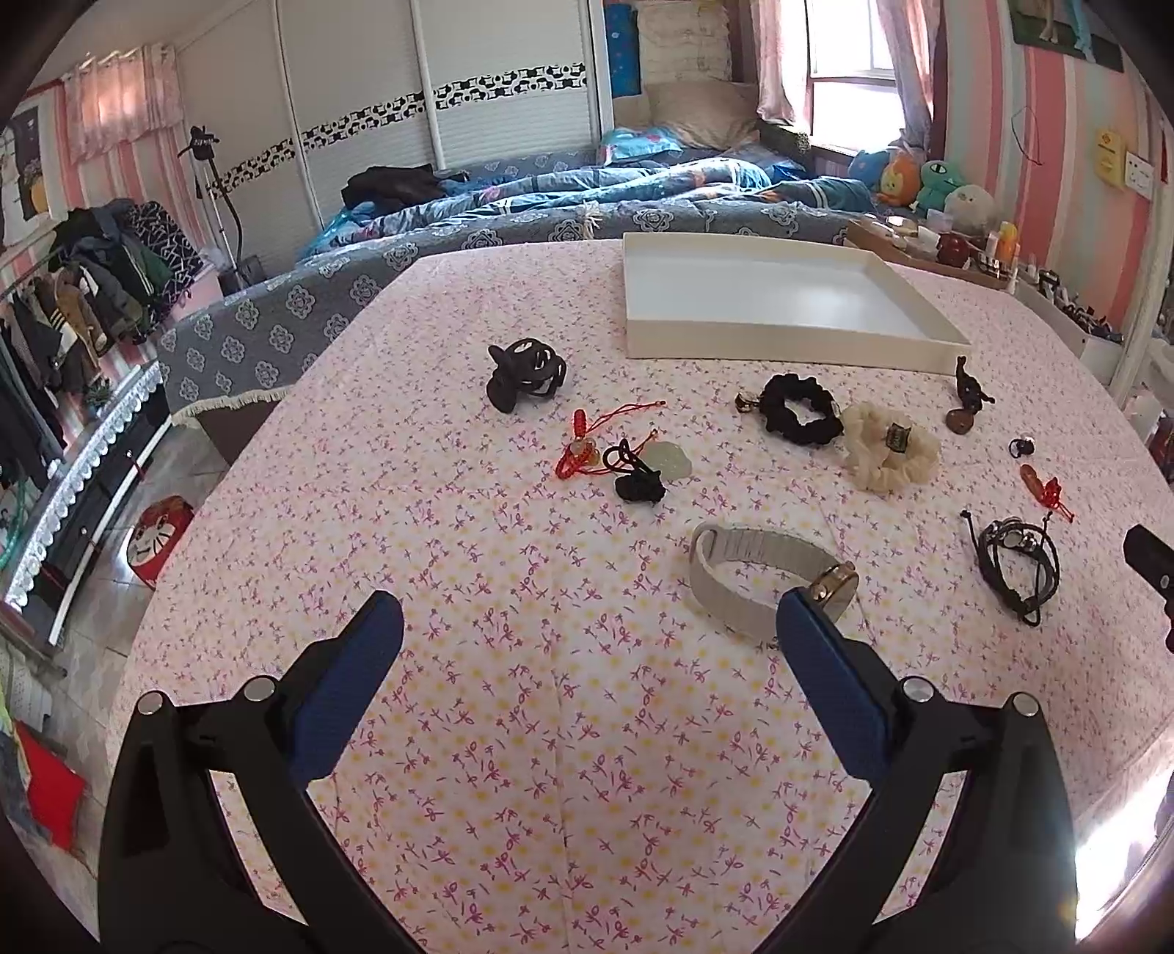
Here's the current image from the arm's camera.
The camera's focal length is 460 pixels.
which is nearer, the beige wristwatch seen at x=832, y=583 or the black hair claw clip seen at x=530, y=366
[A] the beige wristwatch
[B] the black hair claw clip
[A] the beige wristwatch
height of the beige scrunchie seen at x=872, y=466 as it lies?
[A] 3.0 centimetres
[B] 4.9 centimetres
[A] 3.0 centimetres
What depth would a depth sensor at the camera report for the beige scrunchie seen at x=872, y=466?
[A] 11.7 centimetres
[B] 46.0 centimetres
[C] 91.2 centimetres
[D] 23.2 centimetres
[D] 23.2 centimetres
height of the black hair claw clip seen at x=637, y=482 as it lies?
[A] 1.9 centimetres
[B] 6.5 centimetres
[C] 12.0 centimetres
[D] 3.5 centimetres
[A] 1.9 centimetres
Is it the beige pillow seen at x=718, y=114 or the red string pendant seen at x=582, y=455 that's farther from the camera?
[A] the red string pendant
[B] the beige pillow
[B] the beige pillow
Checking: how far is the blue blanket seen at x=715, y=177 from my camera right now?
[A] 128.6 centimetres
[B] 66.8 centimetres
[A] 128.6 centimetres
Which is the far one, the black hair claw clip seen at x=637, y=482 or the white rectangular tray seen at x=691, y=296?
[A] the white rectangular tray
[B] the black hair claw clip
[A] the white rectangular tray
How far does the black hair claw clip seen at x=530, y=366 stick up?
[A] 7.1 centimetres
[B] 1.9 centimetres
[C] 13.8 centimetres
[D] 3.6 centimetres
[D] 3.6 centimetres
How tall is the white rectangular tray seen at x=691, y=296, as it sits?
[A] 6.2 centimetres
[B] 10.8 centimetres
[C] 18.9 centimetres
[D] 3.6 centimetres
[D] 3.6 centimetres
